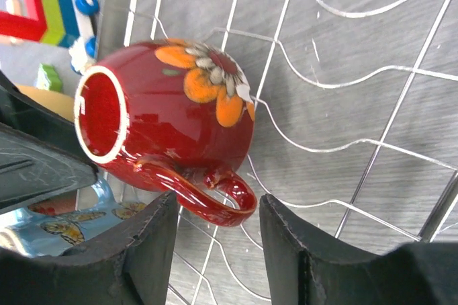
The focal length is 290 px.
The gripper tips — how far from the red mug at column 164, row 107 in cm? Leave out the unit. 5.6
Which way, and how far, should the hand shift sideways to be centered on the handle at column 154, row 167 in cm? Leave out the unit. Positive means left. 3.3
Measure the sideways offset of the cup at column 43, row 234 from the jaws. Answer in cm. Leave out the unit. Count left as positive. 12.1
How far ahead of the fingertips is the handle at column 154, row 167, measured along the gripper's pointing direction in cm? Leave out the unit. 1.5
How far does the hand need to go straight ahead to be even with the cup at column 43, row 234 in cm? Leave out the unit. 0.9
